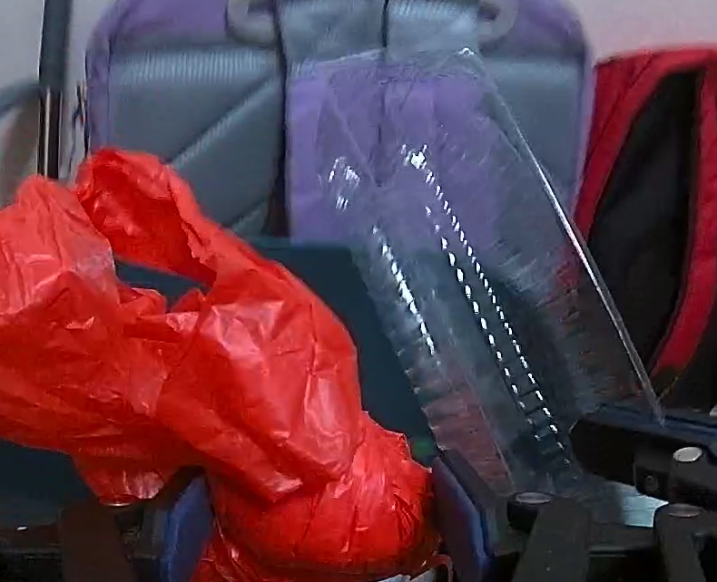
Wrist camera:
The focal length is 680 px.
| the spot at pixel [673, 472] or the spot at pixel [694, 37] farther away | spot at pixel [694, 37] |
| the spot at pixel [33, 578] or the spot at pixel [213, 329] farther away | spot at pixel [213, 329] |
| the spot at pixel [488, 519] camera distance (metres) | 0.10 |
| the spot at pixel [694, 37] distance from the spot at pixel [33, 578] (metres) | 0.63 |
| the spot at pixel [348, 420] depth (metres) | 0.12 |
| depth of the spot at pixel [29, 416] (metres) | 0.10 |
